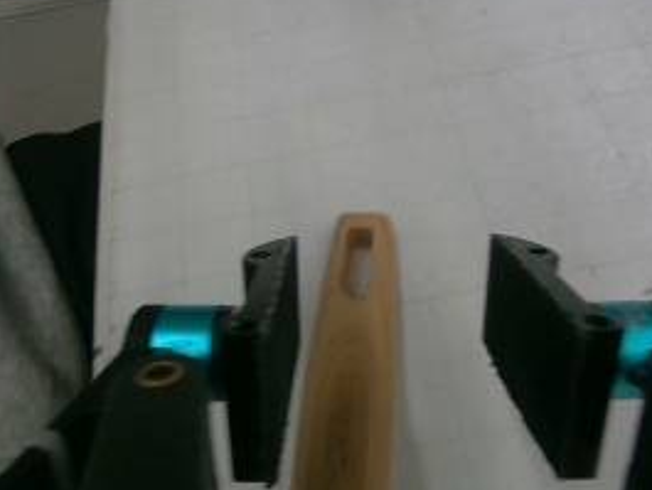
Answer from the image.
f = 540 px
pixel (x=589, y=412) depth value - 69 mm
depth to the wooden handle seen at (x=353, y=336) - 137 mm
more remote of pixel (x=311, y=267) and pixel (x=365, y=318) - pixel (x=311, y=267)
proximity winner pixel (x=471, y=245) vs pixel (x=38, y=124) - pixel (x=471, y=245)
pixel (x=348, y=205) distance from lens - 170 mm
